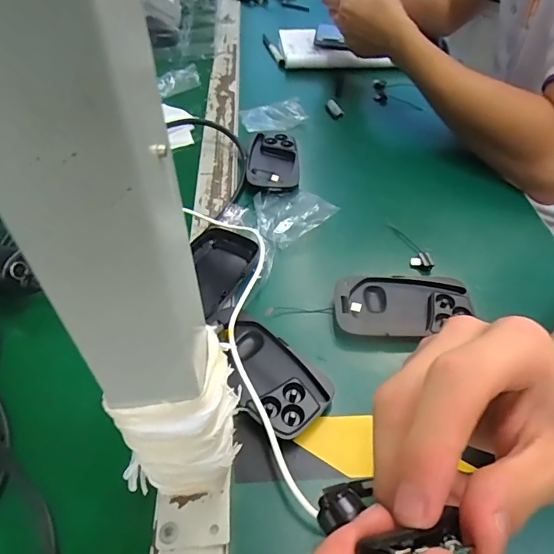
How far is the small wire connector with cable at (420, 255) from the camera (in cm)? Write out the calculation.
Endpoints: (387, 225), (434, 264)
True span ~ 5.4 cm
Span in the image = sqrt((434 - 387)**2 + (264 - 225)**2) = 61 px
Focal length ~ 440 px
Distance = focal length * true span / span in the image = 440 * 5.4 / 61 = 39.0 cm
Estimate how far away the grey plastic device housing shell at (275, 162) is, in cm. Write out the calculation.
Endpoints: (275, 133), (275, 191)
True span ~ 6.2 cm
Span in the image = 191 - 133 = 58 px
Distance = focal length * true span / span in the image = 440 * 6.2 / 58 = 47.0 cm
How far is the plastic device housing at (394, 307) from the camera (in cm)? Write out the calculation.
Endpoints: (332, 304), (473, 308)
True span ~ 10.9 cm
Span in the image = sqrt((473 - 332)**2 + (308 - 304)**2) = 141 px
Distance = focal length * true span / span in the image = 440 * 10.9 / 141 = 34.0 cm
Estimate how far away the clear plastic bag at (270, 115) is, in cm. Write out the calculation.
Endpoints: (243, 126), (304, 110)
True span ~ 7.8 cm
Span in the image = sqrt((304 - 243)**2 + (126 - 110)**2) = 63 px
Distance = focal length * true span / span in the image = 440 * 7.8 / 63 = 54.5 cm
